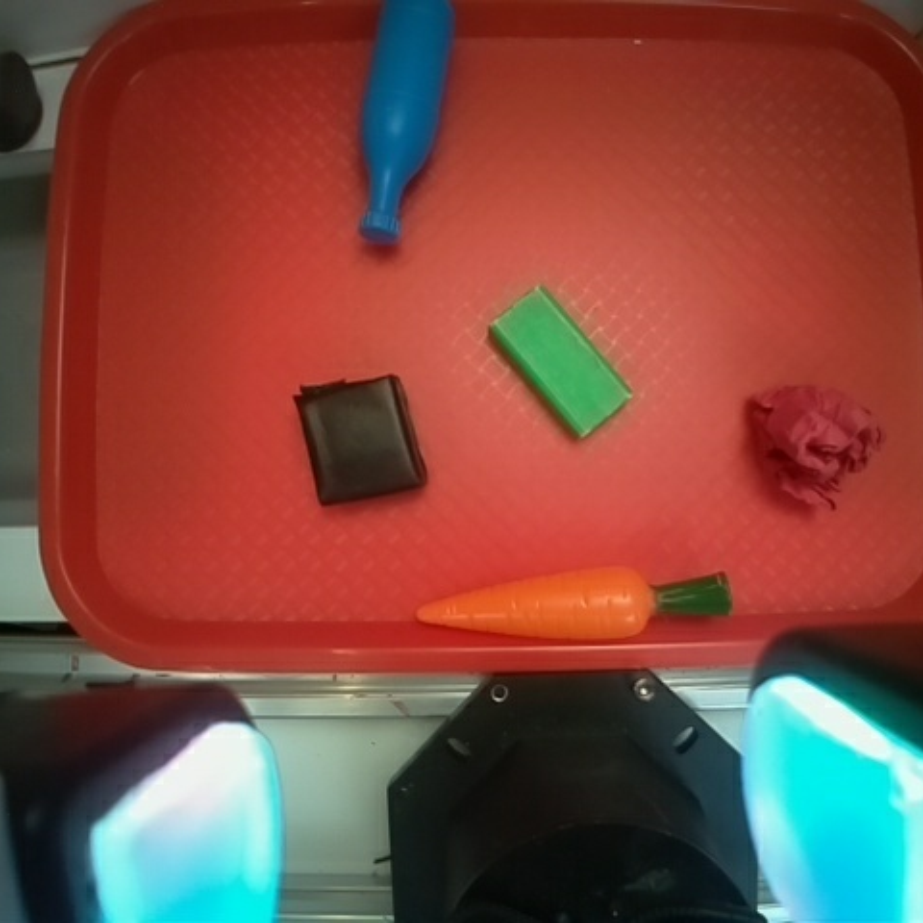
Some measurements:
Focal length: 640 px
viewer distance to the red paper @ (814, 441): 23.3 centimetres
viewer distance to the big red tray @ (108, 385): 27.0 centimetres
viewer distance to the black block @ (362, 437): 25.8 centimetres
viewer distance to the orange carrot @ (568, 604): 25.5 centimetres
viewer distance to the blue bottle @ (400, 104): 25.4 centimetres
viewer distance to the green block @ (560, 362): 25.9 centimetres
